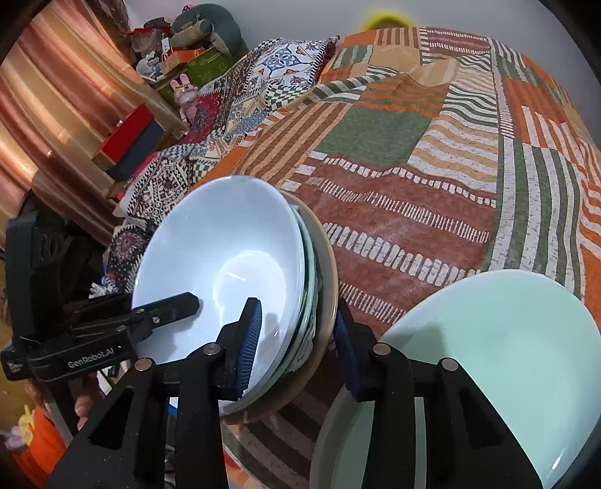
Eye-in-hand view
- Tell me how far into the scene the surface at (447,266) sits, measured from the camera. In cm, please. Answer in JSON.
- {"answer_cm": 12.4}
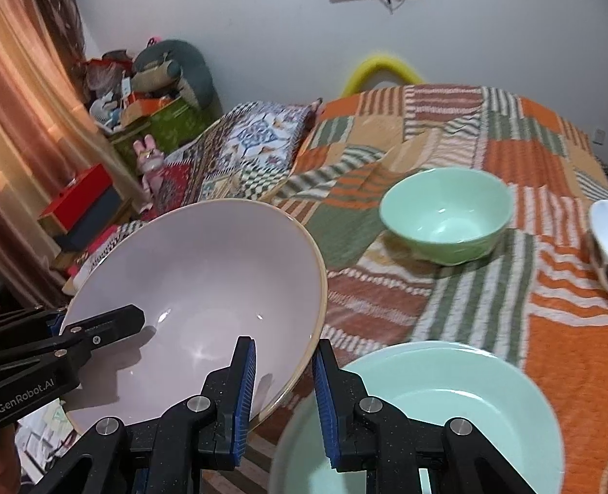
- Tell me how far into the scene the surface at (455,170) sits, measured from the camera. In cm, please. Answer in JSON.
- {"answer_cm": 32.0}
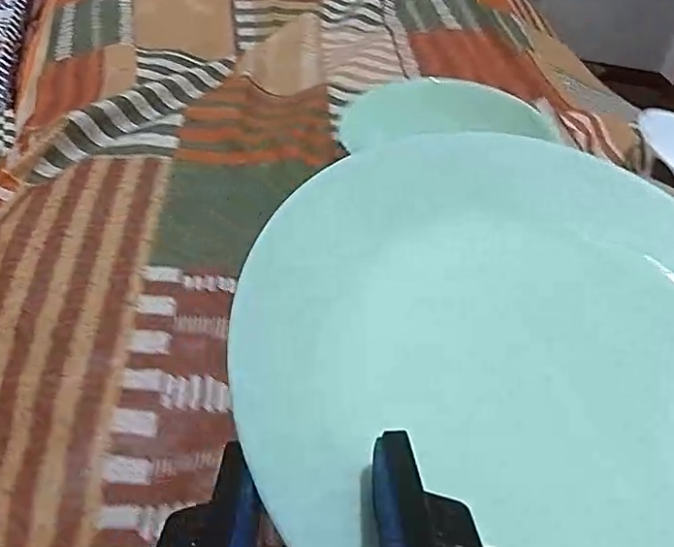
- Tell me how far into the scene the surface at (350,233) sits, measured from the camera. In cm, please. Answer in JSON.
- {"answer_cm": 15.4}
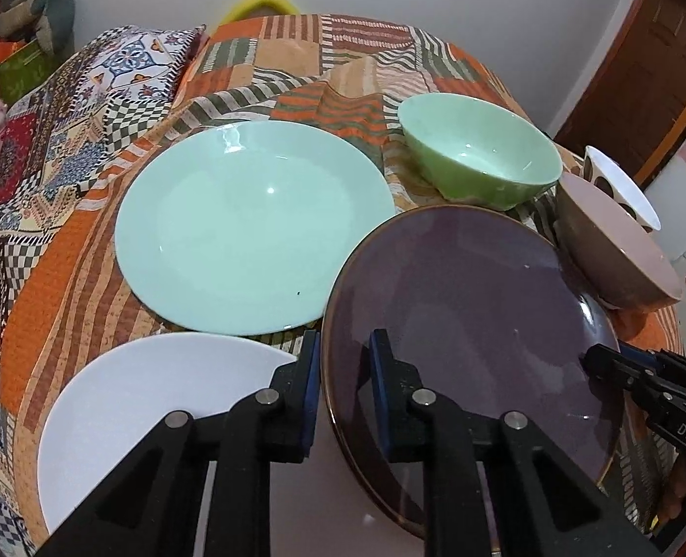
- Tell me how far into the scene the surface at (355,49) sits, measured from the camera. In cm, please. Answer in JSON.
- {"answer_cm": 45.8}
